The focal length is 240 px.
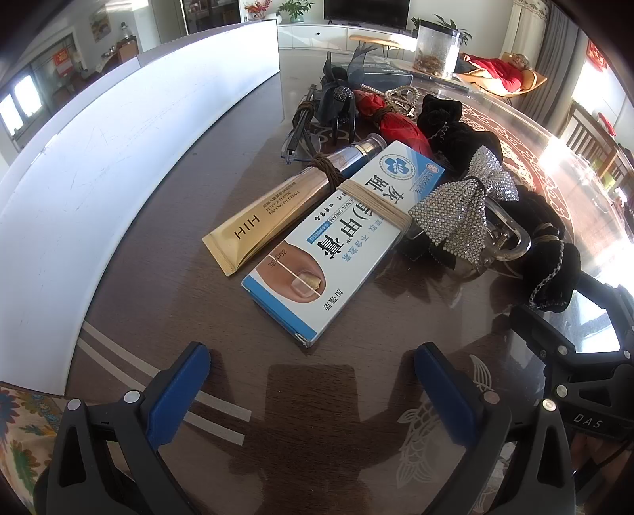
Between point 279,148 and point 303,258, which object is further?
point 279,148

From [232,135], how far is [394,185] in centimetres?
16.7

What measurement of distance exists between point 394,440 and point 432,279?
0.095 metres

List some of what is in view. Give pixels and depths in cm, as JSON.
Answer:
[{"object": "nail cream box", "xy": [340, 246], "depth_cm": 11.9}, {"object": "gold tube", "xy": [269, 221], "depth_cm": 14.6}]

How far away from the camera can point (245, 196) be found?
164mm

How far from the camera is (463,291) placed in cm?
13.2

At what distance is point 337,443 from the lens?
10.0 cm

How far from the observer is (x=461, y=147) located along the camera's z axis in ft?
0.507

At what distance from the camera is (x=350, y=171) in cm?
14.9

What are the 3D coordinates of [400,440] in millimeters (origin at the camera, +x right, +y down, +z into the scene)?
(46, 85, 98)

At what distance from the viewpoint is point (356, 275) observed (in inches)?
4.49

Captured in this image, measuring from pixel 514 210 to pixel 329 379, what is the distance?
15.3cm

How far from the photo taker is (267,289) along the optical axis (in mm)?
114

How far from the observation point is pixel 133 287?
13.6 cm

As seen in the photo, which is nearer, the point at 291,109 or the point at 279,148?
the point at 279,148

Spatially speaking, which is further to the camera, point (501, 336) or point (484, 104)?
point (484, 104)

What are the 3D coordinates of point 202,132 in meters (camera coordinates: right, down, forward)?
(-0.112, -0.148, 0.203)

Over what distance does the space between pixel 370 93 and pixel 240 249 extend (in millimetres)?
200
